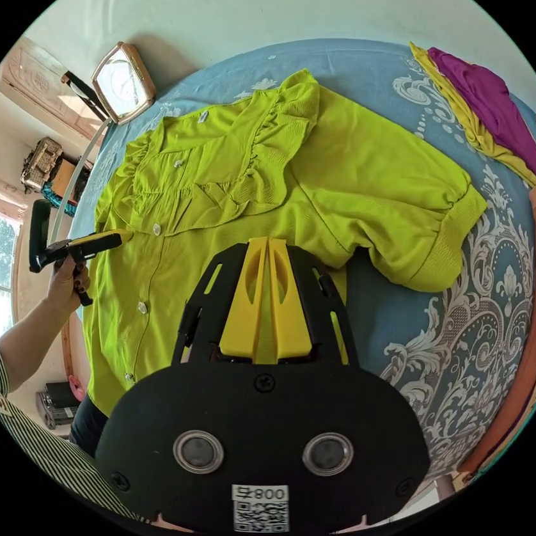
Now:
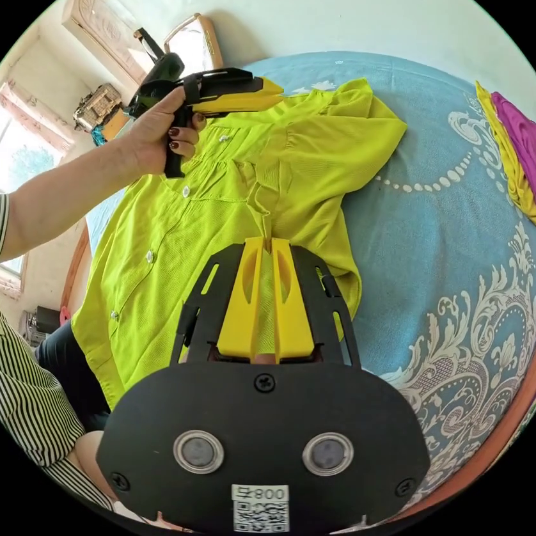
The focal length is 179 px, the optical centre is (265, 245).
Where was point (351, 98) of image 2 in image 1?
[298, 92]
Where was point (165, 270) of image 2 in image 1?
[163, 317]
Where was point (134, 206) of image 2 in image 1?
[106, 260]
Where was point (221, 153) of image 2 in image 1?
[180, 179]
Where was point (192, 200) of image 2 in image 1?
[167, 236]
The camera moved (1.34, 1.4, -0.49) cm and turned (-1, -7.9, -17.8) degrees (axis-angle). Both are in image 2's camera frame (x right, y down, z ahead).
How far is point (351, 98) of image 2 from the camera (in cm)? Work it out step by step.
In image 1: (298, 92)
Lens distortion: too large to triangulate
Depth ≈ 17.9 cm
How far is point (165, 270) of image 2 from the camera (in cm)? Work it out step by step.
In image 1: (163, 317)
Lens distortion: too large to triangulate
Depth ≈ 21.8 cm
